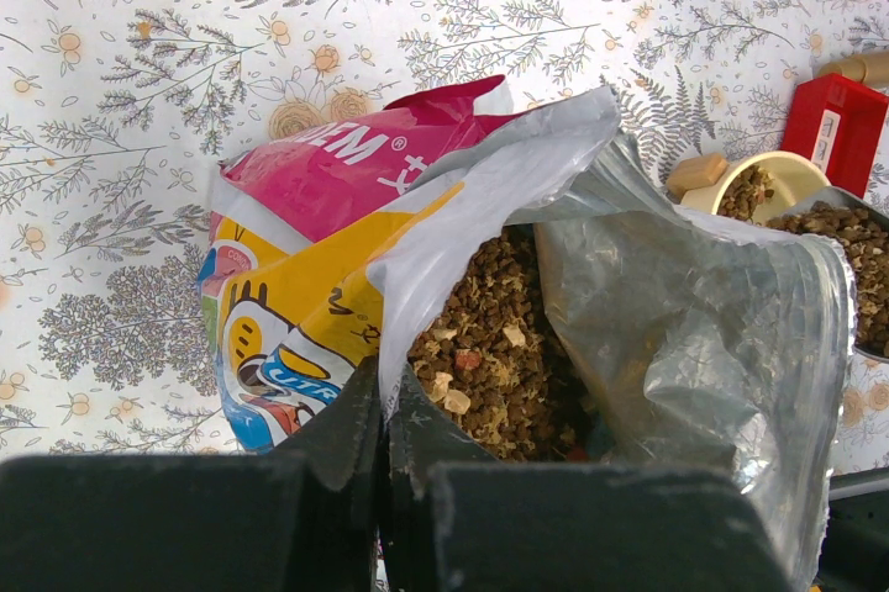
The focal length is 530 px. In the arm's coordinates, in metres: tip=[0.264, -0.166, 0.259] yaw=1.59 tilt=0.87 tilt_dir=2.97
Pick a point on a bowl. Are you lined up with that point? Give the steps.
Bowl: at (799, 179)
Going straight down, the gripper lands at: (315, 319)
Gap right in the image ≈ 0.382 m
Gap up in the image ≈ 0.111 m
Image right, in the arm's axes = (cos(yaw), sin(yaw)) = (cos(1.59), sin(1.59)) = (-0.019, 1.000)
Image up, in the arm's axes = (-sin(yaw), cos(yaw)) = (-1.000, -0.019)
Move = gap right × image right + gap up × image up = 0.382 × (-0.019, 1.000) + 0.111 × (-1.000, -0.019) = (-0.118, 0.380) m
New position = tip + move = (0.264, -0.166) + (-0.118, 0.380) = (0.146, 0.214) m
Distance to move = √((-0.118)² + 0.380²) = 0.398 m
Lined up (within 0.02 m)? 0.398 ≥ 0.02, so no
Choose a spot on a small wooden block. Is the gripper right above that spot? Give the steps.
Small wooden block: at (697, 173)
Going straight down, the gripper lands at: (315, 319)
Gap right in the image ≈ 0.294 m
Gap up in the image ≈ 0.113 m
Image right, in the arm's axes = (cos(yaw), sin(yaw)) = (cos(1.59), sin(1.59)) = (-0.019, 1.000)
Image up, in the arm's axes = (-sin(yaw), cos(yaw)) = (-1.000, -0.019)
Move = gap right × image right + gap up × image up = 0.294 × (-0.019, 1.000) + 0.113 × (-1.000, -0.019) = (-0.119, 0.292) m
New position = tip + move = (0.264, -0.166) + (-0.119, 0.292) = (0.145, 0.126) m
Distance to move = √((-0.119)² + 0.292²) = 0.315 m
Lined up (within 0.02 m)? 0.315 ≥ 0.02, so no
